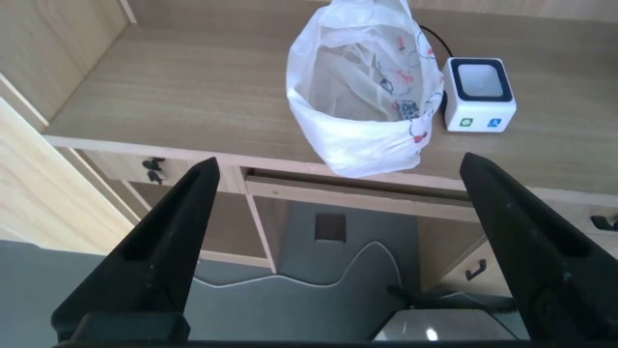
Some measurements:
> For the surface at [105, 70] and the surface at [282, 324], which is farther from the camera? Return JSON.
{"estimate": "surface at [282, 324]"}
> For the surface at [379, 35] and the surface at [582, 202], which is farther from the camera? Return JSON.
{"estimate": "surface at [379, 35]"}
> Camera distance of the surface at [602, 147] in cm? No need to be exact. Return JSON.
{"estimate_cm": 51}
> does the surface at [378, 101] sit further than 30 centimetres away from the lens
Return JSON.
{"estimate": true}
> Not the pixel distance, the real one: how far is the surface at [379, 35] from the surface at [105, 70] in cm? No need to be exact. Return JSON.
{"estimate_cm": 52}
